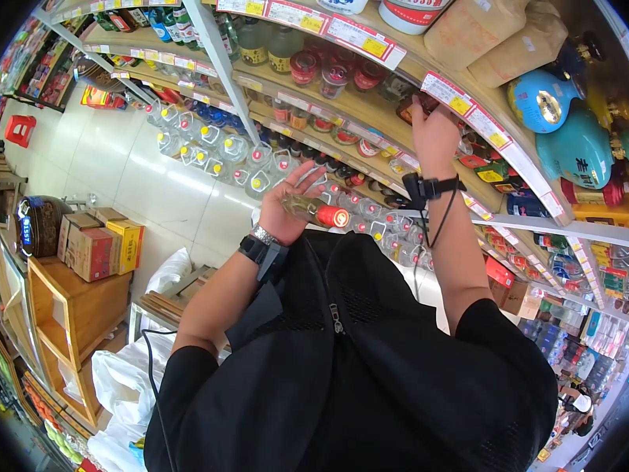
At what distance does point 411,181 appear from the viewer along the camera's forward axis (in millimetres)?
410

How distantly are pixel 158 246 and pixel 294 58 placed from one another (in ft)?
5.022

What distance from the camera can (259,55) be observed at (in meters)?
0.443

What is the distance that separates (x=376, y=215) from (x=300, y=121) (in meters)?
0.765

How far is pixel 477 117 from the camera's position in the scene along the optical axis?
0.901 ft

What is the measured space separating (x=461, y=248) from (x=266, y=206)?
0.328 metres

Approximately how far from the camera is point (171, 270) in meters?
1.176

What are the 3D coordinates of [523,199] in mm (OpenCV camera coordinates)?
(648, -117, 533)

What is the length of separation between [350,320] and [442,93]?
34.0cm

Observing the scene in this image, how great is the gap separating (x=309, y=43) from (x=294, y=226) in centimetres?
41.4

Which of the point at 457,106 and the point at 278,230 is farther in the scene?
the point at 278,230

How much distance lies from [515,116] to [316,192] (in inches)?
15.28

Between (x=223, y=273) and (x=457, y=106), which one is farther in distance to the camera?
(x=223, y=273)

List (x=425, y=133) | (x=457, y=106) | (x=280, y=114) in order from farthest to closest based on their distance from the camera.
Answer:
1. (x=280, y=114)
2. (x=425, y=133)
3. (x=457, y=106)

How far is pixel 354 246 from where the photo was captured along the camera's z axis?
40.2 centimetres

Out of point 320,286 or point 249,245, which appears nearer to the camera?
point 320,286

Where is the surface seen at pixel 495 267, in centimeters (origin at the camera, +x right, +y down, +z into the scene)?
(103.2, 18.0, 108.5)

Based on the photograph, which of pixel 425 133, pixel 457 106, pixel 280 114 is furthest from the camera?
pixel 280 114

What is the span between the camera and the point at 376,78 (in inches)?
17.61

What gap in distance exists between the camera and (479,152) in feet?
1.586

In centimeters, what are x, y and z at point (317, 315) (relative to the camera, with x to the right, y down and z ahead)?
(0.4, 9.7, 28.1)

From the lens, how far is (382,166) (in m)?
0.844

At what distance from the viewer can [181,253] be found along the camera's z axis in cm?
137.6
